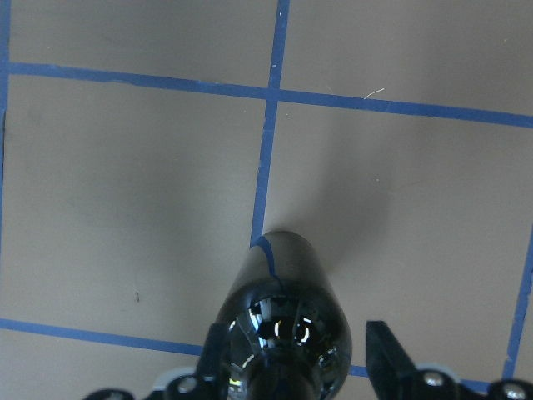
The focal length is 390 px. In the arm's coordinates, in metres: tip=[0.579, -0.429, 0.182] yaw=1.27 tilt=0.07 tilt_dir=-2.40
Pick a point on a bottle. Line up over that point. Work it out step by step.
Bottle: pixel (280, 307)
Going straight down, the gripper lands at: (297, 318)
Gap right in the picture ~ -0.008 m
Gap up in the picture ~ 0.004 m
Picture right, in the arm's axes = (cos(yaw), sin(yaw)) = (cos(1.27), sin(1.27)) = (0.296, 0.955)
Picture up, in the arm's axes = (-sin(yaw), cos(yaw)) = (-0.955, 0.296)
Move = gap right * picture right + gap up * picture up = -0.008 * (0.296, 0.955) + 0.004 * (-0.955, 0.296) = (-0.006, -0.006) m
Target = tip + move = (0.579, -0.429) + (-0.006, -0.006) = (0.573, -0.435) m
Length of the move = sqrt((-0.006)**2 + (-0.006)**2) = 0.008 m
Lined up to begin with (within 0.02 m)? 0.008 < 0.02, so yes
